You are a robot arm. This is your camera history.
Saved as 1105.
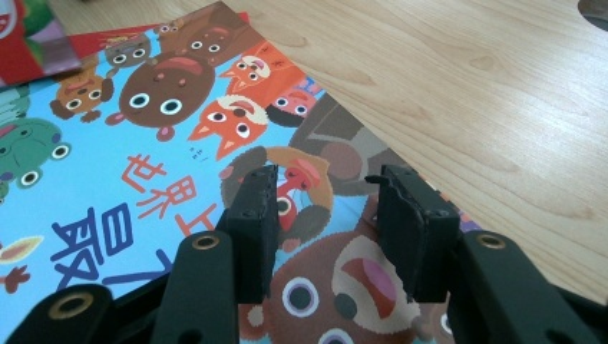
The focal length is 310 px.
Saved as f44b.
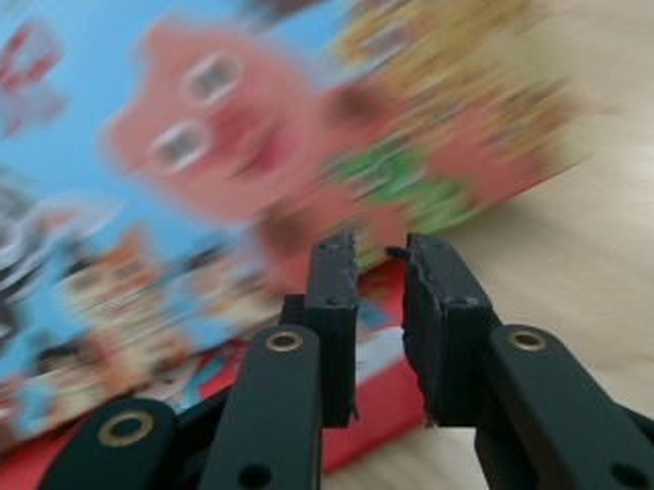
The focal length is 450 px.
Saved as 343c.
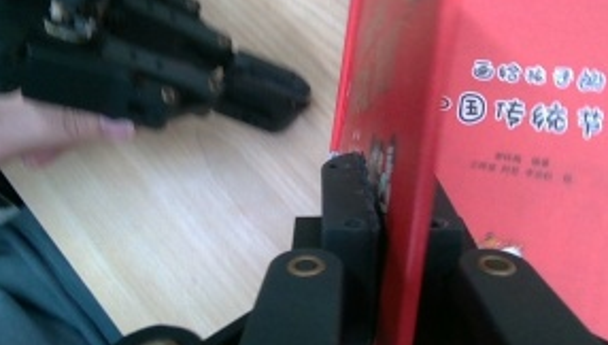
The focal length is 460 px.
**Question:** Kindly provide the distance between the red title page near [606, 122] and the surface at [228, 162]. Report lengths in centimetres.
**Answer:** 19.0

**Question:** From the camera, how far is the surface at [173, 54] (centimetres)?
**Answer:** 21.0

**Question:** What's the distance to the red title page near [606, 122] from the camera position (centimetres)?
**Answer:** 19.3

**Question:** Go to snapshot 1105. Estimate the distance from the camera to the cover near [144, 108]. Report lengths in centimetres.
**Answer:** 14.0

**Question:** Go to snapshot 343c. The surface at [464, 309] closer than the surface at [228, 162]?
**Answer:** yes

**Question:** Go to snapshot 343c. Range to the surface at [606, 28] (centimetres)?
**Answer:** 19.2

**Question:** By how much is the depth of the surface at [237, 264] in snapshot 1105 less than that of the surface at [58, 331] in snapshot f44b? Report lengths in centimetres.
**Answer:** 6.5

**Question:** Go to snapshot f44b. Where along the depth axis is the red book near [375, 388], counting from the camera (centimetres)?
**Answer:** 12.5

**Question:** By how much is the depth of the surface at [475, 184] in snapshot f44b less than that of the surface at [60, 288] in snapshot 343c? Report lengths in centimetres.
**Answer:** 19.9

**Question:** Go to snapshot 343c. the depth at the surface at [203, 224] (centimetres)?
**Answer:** 27.2

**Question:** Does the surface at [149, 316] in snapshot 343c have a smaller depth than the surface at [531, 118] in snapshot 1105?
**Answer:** no

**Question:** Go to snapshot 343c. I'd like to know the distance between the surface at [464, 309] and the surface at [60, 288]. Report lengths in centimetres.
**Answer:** 34.2

